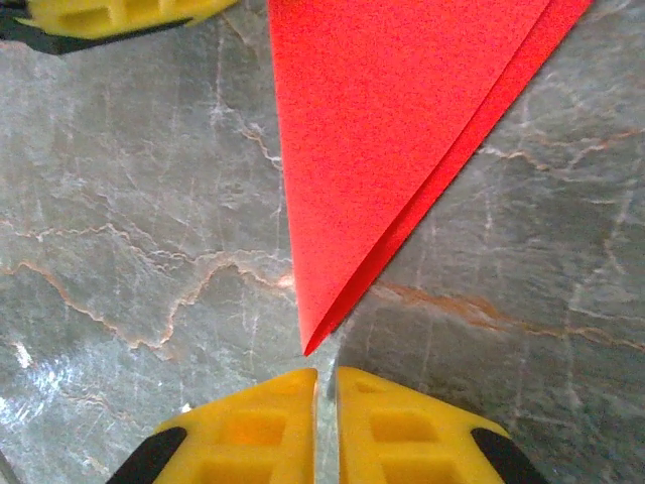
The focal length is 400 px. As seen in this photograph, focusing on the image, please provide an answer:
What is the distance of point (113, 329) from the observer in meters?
0.14

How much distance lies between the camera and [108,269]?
0.14m

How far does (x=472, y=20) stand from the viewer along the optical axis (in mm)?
74

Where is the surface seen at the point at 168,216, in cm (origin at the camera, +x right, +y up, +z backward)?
(-4.9, 0.7, -12.2)

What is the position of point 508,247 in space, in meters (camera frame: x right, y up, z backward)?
(0.035, -0.002, -0.076)

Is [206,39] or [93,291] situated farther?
[93,291]

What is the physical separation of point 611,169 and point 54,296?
0.19 meters

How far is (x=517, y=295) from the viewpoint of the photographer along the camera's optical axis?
76 millimetres

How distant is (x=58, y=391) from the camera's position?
16.4 cm

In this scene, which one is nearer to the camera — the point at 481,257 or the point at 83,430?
the point at 481,257

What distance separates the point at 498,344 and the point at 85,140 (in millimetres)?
147

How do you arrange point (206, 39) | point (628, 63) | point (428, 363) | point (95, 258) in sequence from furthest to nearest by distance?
1. point (95, 258)
2. point (206, 39)
3. point (428, 363)
4. point (628, 63)

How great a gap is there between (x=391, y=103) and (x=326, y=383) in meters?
0.07

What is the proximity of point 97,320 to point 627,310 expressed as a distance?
16.0cm

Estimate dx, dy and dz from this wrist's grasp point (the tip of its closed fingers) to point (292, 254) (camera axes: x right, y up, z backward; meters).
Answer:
(-0.009, 0.031, -0.006)

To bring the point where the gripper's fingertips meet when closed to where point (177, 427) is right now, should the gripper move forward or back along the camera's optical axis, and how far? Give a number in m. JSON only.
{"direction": "back", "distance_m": 0.029}

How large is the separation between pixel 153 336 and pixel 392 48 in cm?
11.3

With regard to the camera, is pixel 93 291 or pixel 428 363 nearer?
pixel 428 363

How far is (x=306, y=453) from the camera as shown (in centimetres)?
6.3

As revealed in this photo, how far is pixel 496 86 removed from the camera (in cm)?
7.4

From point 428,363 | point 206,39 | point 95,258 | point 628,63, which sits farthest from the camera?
point 95,258

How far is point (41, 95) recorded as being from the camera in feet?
0.50

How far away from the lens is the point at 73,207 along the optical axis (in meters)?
0.15

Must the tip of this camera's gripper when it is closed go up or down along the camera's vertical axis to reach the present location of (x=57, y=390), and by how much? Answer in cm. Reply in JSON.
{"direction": "down", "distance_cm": 2.9}

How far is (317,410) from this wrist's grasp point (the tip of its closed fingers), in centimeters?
1.2

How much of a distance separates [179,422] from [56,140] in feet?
0.44

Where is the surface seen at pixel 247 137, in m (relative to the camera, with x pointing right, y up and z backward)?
(-0.021, 0.027, -0.105)
